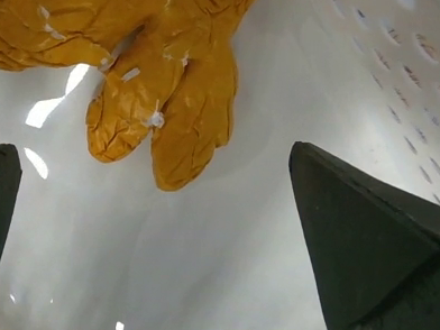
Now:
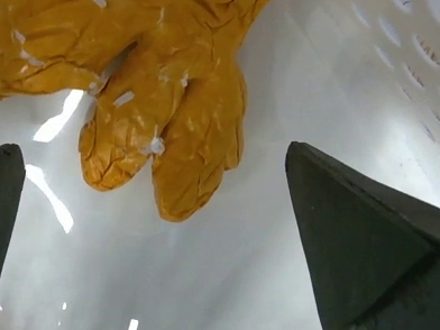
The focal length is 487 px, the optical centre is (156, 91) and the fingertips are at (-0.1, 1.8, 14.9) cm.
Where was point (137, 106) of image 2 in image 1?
[142, 81]
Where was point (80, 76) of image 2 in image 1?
[94, 51]
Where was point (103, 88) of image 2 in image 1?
[113, 64]
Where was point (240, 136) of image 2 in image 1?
[231, 115]
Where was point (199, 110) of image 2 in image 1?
[196, 88]
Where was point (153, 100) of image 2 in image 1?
[156, 77]
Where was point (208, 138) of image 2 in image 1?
[203, 114]
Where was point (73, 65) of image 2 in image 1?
[89, 41]
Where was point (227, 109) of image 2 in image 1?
[220, 88]
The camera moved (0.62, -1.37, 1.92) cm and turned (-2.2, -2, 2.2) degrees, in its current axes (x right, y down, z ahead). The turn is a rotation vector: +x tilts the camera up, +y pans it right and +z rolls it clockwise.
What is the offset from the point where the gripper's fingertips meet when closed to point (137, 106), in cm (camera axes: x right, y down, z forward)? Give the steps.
Same point in image 1: (142, 81)
Lens distortion: small
Corrected for the turn = (142, 81) rotated by (2.2, 2, -2.2) degrees = (158, 62)
Disparity in y = 62 − 106 = -44 px
Pixels from centre = 62 − 91 = -29 px
Depth = (focal length × move down − pixels from centre × move ahead) / disparity = (487 × (-1.37) − (-29) × 1.92) / (-44) = (-667.19 − (-55.68)) / (-44) = -611.51 / (-44) = 13.9 cm
Right of the camera = (x − centre x) × depth / focal length = (137 − 156) × 13.9 / 487 = -0.5 cm
Down from the camera = (y − centre y) × depth / focal length = (106 − 91) × 13.9 / 487 = 0.4 cm
Offset = (right, down, depth) − fingertips = (-0.5, 0.4, 13.9) − (-0.1, 1.8, 14.9) = (-0.4, -1.4, -1.0) cm
Between the fingers? maybe
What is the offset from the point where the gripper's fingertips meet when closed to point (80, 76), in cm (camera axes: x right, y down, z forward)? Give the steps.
Same point in image 1: (94, 51)
Lens distortion: small
Corrected for the turn = (94, 51) rotated by (2.2, 2, -2.2) degrees = (109, 34)
Disparity in y = 34 − 76 = -42 px
Pixels from centre = 34 − 91 = -57 px
Depth = (focal length × move down − pixels from centre × move ahead) / disparity = (487 × (-1.37) − (-57) × 1.92) / (-42) = (-667.19 − (-109.44)) / (-42) = -557.75 / (-42) = 13.3 cm
Right of the camera = (x − centre x) × depth / focal length = (80 − 156) × 13.3 / 487 = -2.1 cm
Down from the camera = (y − centre y) × depth / focal length = (76 − 91) × 13.3 / 487 = -0.4 cm
Offset = (right, down, depth) − fingertips = (-2.1, -0.4, 13.3) − (-0.1, 1.8, 14.9) = (-2.0, -2.2, -1.6) cm
Between the fingers? no
